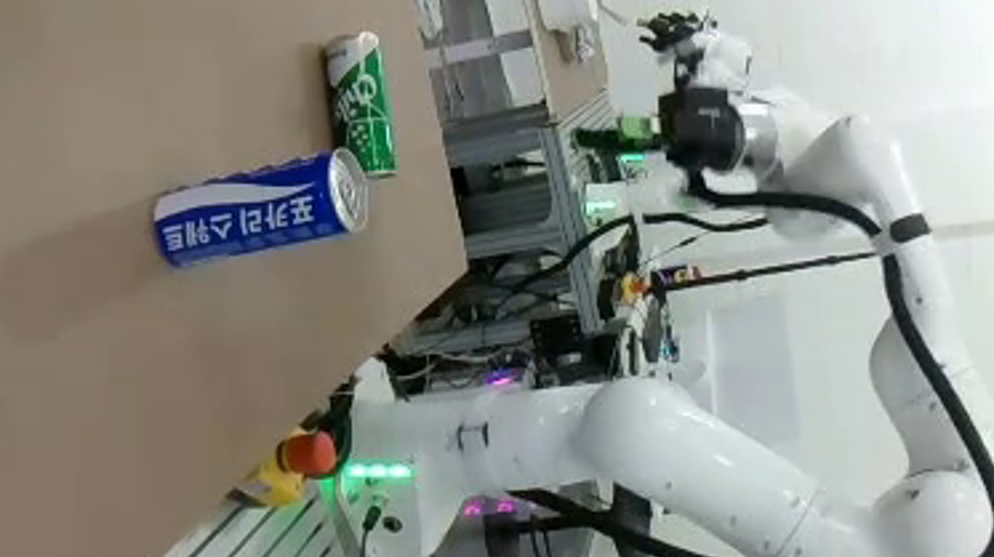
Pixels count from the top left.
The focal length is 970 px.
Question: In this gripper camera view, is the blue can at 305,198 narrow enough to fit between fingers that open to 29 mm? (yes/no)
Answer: No.

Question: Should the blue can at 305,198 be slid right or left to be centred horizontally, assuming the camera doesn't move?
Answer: Right.

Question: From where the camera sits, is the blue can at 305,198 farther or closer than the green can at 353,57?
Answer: Closer.

